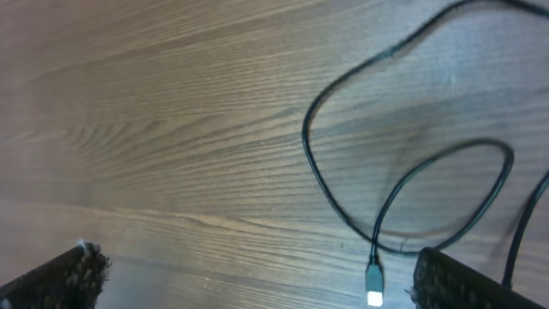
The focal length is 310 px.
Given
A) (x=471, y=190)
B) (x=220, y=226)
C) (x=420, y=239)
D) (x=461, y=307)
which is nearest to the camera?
(x=461, y=307)

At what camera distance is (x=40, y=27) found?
0.453 metres

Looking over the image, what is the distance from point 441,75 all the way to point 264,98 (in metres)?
0.163

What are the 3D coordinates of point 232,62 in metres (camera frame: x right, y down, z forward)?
(-0.046, -0.100, 0.336)

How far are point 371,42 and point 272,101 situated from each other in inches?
4.31

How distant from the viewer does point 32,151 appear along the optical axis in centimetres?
50.6

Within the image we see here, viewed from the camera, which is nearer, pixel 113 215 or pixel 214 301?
pixel 214 301

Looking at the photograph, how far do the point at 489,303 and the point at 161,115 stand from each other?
377mm

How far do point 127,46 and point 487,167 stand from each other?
413mm

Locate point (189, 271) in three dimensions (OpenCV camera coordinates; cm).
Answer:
(-11.0, 15.2, 40.5)

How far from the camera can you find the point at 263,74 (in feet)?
1.062

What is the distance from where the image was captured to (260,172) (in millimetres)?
343

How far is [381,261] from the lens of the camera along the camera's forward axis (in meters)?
0.306

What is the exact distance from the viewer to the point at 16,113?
50.9cm

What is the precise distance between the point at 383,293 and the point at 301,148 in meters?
0.162

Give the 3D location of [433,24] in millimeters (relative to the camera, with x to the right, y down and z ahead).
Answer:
(131, -107, 258)

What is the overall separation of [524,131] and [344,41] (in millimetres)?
161

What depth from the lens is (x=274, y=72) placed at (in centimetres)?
31.9

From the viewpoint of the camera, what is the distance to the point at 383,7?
27.1 cm

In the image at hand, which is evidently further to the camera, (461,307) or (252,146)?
(252,146)

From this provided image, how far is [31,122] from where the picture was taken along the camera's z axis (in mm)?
496

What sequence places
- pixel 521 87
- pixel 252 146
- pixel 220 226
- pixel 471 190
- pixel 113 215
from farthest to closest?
1. pixel 113 215
2. pixel 220 226
3. pixel 252 146
4. pixel 471 190
5. pixel 521 87

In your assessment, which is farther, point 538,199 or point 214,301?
point 214,301
